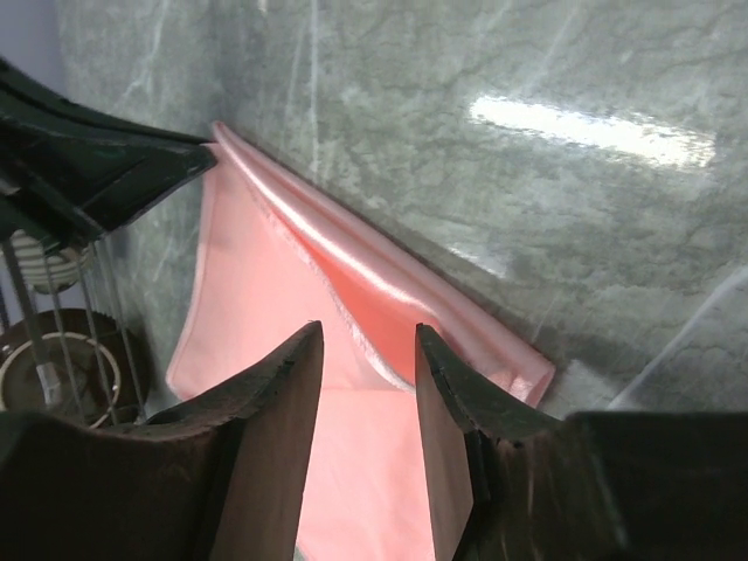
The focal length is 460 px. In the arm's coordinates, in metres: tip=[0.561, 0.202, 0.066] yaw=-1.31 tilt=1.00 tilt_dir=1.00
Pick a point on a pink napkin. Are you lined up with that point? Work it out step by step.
Pink napkin: pixel (286, 260)
Where the gripper would land if lowered straight down: (434, 315)
Offset right in the image ≈ -0.119 m
Offset up in the image ≈ 0.006 m
Image right, in the arm's axes = (cos(yaw), sin(yaw)) = (cos(-1.31), sin(-1.31)) = (0.258, -0.966)
Image up, in the arm's axes = (-sin(yaw), cos(yaw)) = (0.966, 0.258)
Move = offset right × image right + offset up × image up = -0.119 × (0.258, -0.966) + 0.006 × (0.966, 0.258) = (-0.025, 0.117) m
Target = tip + move = (0.561, 0.202) + (-0.025, 0.117) = (0.536, 0.319) m
Distance to move = √((-0.025)² + 0.117²) = 0.120 m
Lined up (within 0.02 m)? 0.120 ≥ 0.02, so no
